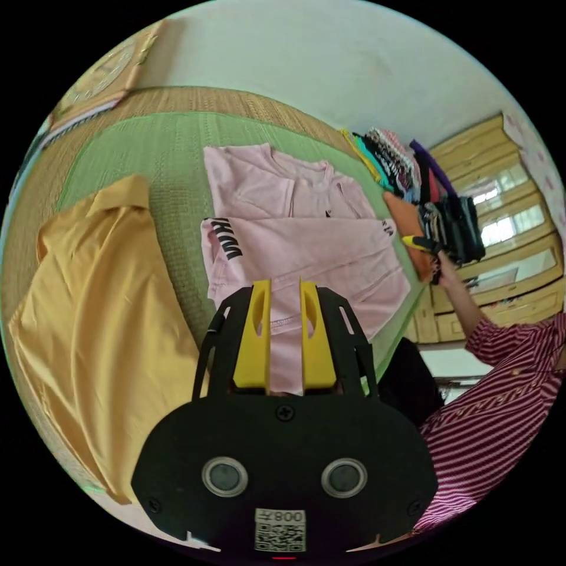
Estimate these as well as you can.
**Question:** Camera distance of the surface at (x=164, y=244) in inches?
**Answer:** 7.1 in

**Question:** Estimate the real-world distance between the surface at (x=164, y=244) and the surface at (x=214, y=190). I need it in inches.
**Answer:** 4.6 in

**Question:** If you measured from the camera, would the surface at (x=338, y=233) or the surface at (x=214, y=190) be closer?
**Answer:** the surface at (x=214, y=190)

